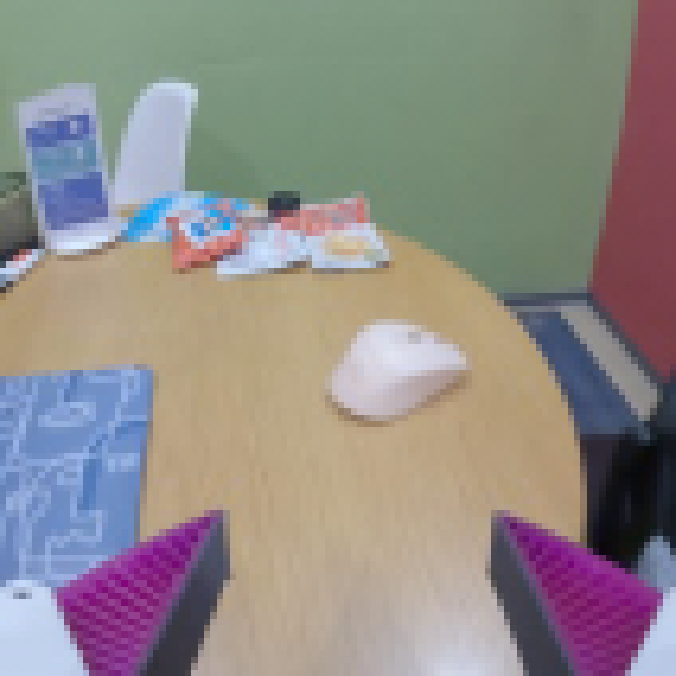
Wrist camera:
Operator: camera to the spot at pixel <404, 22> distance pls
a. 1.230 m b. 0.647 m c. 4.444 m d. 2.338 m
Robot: a
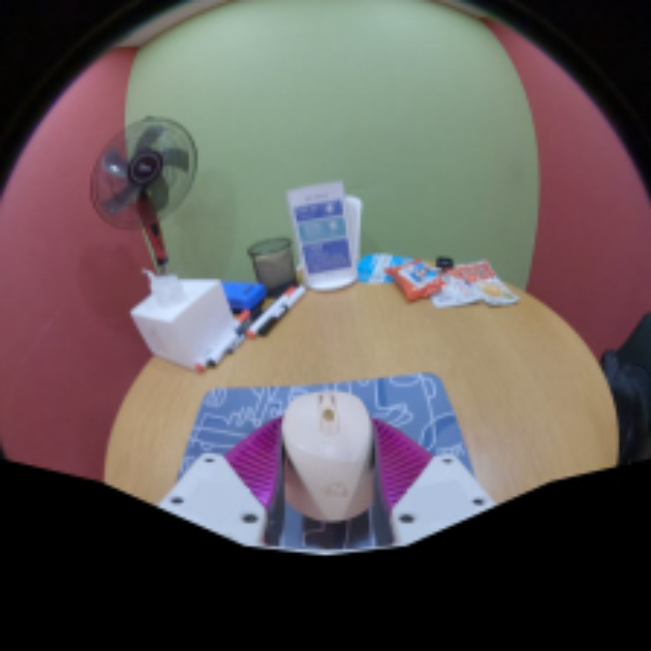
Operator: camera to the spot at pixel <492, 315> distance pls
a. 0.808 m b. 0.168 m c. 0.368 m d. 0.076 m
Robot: c
